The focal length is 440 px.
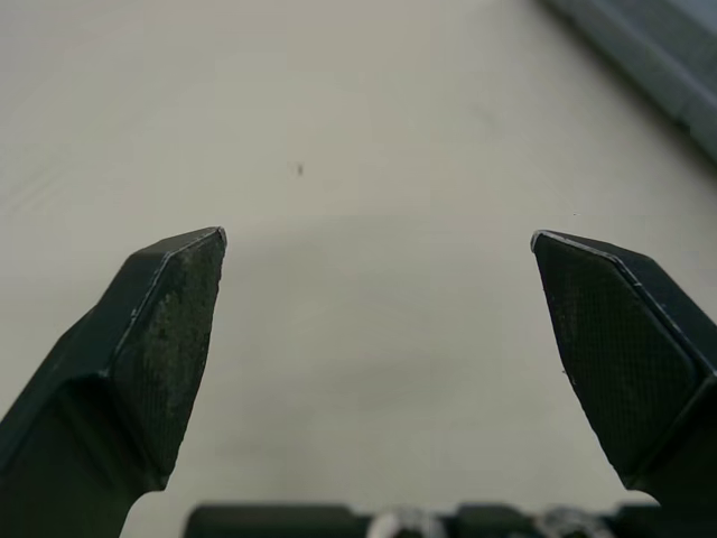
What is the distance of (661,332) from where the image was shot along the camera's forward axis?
6.1 centimetres

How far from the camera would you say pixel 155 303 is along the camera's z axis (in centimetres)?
6.4

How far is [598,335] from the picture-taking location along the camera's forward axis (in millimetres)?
74

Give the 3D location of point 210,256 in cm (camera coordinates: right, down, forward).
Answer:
(-3.0, -0.2, 9.0)

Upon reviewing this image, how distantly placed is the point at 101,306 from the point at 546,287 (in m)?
0.084

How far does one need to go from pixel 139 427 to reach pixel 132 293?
1.9 cm

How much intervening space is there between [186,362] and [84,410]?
0.020 metres

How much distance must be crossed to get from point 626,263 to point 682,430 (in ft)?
0.084

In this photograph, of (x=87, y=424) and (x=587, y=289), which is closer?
(x=87, y=424)

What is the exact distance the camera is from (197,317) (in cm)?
8.0

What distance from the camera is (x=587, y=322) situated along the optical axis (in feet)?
0.254

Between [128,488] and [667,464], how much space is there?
0.256 ft

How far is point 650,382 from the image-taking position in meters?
0.062

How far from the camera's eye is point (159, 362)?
66mm

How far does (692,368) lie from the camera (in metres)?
0.056

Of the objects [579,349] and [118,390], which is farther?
[579,349]

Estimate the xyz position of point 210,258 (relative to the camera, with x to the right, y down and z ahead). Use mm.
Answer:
(-30, -2, 90)

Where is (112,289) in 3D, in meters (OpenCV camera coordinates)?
(-0.036, 0.003, 0.065)

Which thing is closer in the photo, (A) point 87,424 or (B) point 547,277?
(A) point 87,424

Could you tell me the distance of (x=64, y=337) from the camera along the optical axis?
6.0cm
